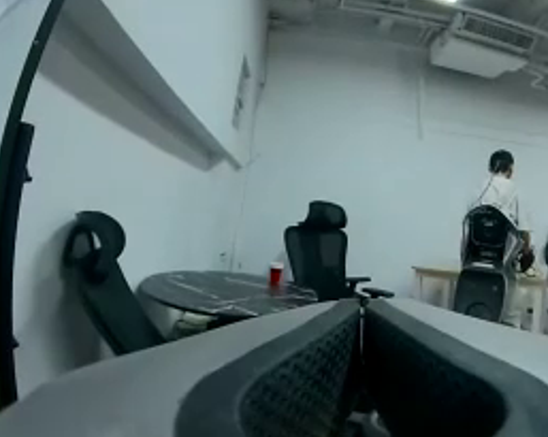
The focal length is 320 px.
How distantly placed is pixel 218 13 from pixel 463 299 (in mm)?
2045

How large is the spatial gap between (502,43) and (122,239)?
3.29 m

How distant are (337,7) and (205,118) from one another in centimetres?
210.4

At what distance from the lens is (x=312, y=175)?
3032mm

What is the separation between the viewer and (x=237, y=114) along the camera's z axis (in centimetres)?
237.2

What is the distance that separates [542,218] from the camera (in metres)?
2.93

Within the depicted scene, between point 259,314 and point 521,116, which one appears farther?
point 521,116

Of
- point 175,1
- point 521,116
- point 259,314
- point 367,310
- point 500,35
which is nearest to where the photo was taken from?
point 367,310

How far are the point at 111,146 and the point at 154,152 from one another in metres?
0.36

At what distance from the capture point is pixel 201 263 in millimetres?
2496

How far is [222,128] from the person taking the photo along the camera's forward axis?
1.96 m

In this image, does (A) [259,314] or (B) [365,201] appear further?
(B) [365,201]

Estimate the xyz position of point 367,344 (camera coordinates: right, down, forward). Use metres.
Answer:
(0.031, 0.045, 0.109)

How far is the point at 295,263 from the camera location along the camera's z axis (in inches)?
79.97

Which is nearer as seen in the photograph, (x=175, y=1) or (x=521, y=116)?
(x=175, y=1)

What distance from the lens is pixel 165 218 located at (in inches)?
66.02

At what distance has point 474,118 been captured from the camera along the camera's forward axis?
2.96 meters

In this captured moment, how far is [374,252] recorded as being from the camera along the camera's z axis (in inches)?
118.21

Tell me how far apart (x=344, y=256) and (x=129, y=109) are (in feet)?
5.38

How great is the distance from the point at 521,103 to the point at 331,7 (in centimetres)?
256.3

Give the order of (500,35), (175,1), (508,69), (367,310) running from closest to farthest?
(367,310) < (175,1) < (500,35) < (508,69)

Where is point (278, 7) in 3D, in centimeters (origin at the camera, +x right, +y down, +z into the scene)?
(-4.1, -200.5, 270.3)

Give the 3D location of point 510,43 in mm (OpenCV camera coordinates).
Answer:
(2190, -1597, 2188)
